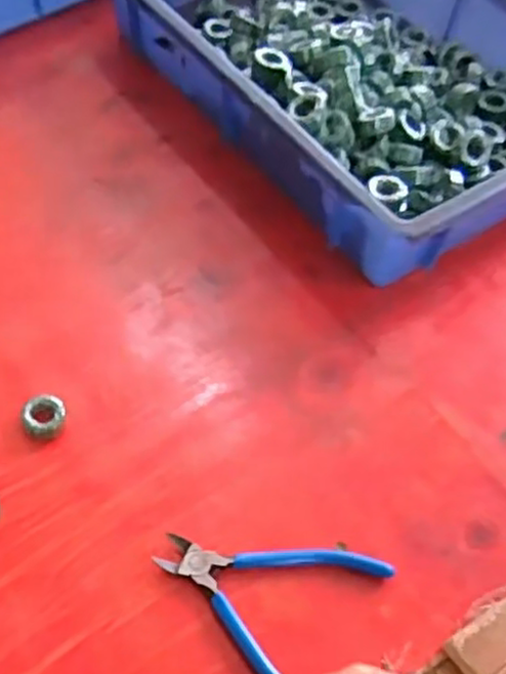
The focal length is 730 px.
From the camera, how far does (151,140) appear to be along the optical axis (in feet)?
2.371

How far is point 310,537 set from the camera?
485 mm

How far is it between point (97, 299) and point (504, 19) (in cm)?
45.9

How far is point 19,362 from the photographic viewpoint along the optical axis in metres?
0.548

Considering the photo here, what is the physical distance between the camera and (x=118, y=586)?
44.7 centimetres

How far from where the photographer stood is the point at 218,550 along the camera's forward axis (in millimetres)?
462

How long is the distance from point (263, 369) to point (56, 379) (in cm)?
15.8

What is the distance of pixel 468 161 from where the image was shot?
66.4cm

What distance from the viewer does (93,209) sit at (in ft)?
2.159

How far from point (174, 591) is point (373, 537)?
0.143 m

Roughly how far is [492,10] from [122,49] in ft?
1.142

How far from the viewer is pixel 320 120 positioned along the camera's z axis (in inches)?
24.49

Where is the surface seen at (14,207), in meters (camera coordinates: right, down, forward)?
(-0.209, -0.108, 0.652)

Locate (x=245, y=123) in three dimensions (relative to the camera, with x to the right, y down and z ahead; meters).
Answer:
(-0.010, -0.174, 0.677)

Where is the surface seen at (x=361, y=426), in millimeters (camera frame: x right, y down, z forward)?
(78, 70, 546)

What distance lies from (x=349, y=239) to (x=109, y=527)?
303mm

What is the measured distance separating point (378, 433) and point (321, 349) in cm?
8.3

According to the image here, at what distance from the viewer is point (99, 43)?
0.796 metres
